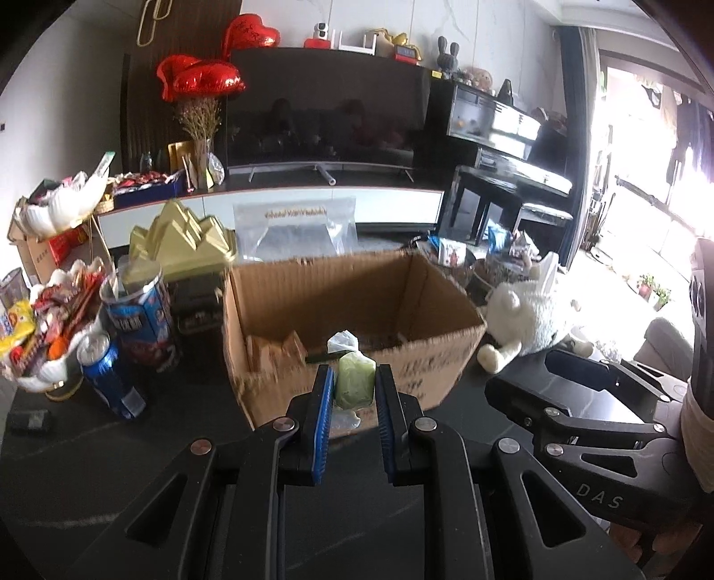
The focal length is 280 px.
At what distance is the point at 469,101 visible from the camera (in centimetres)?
124.8

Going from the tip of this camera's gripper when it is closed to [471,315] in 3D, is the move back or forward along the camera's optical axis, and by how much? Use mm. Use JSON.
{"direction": "forward", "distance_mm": 136}

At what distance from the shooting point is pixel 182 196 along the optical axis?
1068 millimetres

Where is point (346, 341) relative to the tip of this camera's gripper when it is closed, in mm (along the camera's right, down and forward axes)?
(-3, -16, 6)

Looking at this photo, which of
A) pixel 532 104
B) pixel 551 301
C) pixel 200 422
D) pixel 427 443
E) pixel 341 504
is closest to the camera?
pixel 427 443

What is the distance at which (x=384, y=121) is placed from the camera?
1383mm

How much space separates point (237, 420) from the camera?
0.957 feet

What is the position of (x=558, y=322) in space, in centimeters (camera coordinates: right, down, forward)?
(37.5, 3.4, 39.9)

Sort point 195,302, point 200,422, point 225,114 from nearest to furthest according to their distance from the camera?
point 200,422, point 195,302, point 225,114

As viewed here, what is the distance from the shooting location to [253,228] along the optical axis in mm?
412

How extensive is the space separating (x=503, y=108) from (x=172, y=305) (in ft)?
6.873

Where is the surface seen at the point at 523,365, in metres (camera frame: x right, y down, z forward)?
(0.299, 0.109, 0.409)

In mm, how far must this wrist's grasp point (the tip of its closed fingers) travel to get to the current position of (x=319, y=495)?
199

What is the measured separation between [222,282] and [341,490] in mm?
317

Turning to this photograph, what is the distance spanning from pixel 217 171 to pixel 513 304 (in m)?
1.468

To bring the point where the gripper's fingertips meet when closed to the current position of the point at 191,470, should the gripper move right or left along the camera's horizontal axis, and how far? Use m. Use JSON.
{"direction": "left", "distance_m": 0.041}

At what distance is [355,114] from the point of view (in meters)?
1.317

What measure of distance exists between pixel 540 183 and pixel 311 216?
1873 mm

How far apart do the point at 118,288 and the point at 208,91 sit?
1.109 m

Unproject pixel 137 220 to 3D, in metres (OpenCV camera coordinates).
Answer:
(-1.080, -0.413, 1.004)

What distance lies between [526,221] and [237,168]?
89.94 inches

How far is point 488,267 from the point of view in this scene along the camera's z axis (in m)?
0.587

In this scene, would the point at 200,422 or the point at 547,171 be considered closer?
the point at 200,422

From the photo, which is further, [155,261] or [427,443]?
[155,261]

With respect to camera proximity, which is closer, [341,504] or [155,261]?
[341,504]

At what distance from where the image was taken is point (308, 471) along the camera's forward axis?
0.061 meters

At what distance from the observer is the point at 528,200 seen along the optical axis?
1.436m
